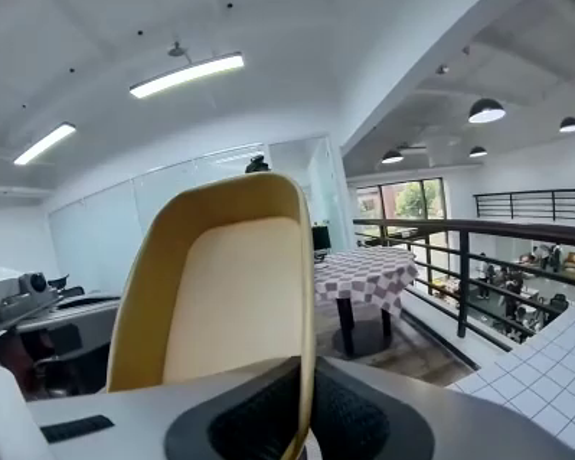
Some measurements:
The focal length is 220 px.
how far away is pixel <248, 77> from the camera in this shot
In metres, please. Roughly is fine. Close to 3.21 m.
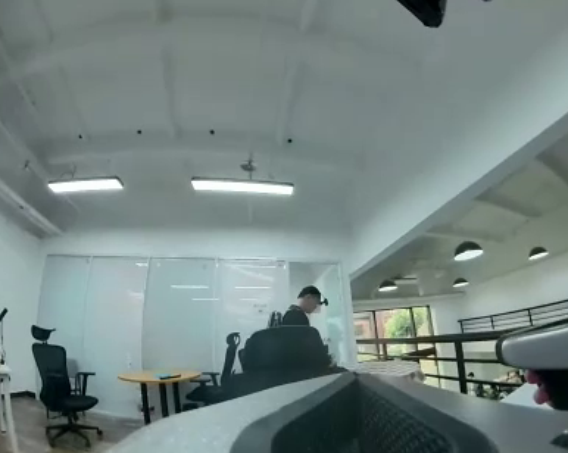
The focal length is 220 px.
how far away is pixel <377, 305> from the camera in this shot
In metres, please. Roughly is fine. Close to 7.03 m.
